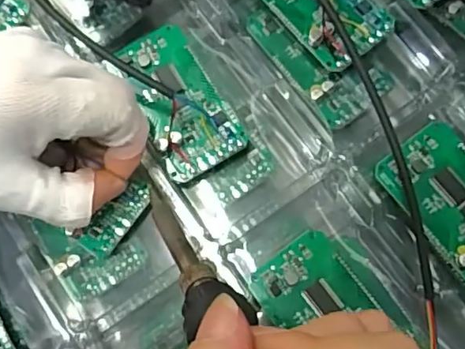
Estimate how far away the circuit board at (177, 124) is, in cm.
25.8
